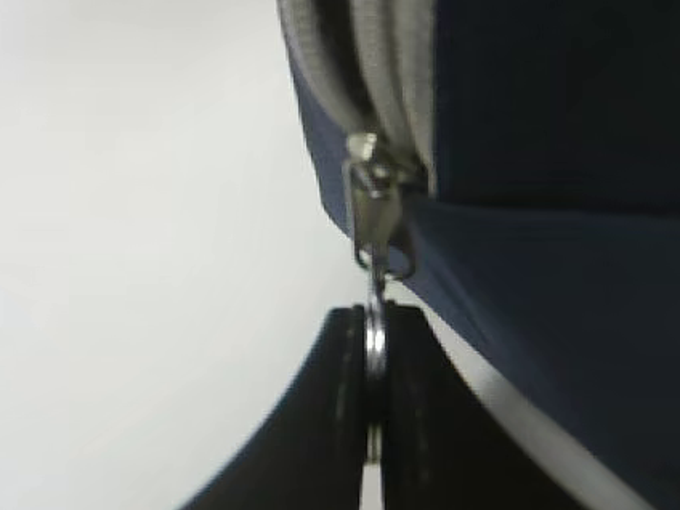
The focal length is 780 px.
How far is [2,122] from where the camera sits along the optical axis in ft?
0.911

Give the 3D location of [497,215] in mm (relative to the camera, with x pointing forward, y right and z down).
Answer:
(94, 19, -5)

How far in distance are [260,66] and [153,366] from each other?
11.3cm

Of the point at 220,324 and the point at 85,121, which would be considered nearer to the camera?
the point at 220,324

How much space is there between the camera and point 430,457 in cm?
8.0

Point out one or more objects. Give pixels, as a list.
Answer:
- slider [372, 188]

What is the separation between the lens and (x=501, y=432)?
0.085 m

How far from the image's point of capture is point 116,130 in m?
0.263

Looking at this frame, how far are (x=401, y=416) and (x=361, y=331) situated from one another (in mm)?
21

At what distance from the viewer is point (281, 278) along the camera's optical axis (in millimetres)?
214

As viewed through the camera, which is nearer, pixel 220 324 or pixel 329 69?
pixel 329 69

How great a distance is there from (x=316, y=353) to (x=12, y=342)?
0.145 meters

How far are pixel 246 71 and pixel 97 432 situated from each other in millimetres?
129

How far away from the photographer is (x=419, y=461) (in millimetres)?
79

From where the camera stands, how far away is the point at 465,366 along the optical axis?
18.7 cm

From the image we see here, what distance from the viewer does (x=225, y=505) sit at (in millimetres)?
73

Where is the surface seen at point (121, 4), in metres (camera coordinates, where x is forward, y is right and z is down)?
(0.307, -0.085, -0.098)

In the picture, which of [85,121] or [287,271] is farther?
[85,121]
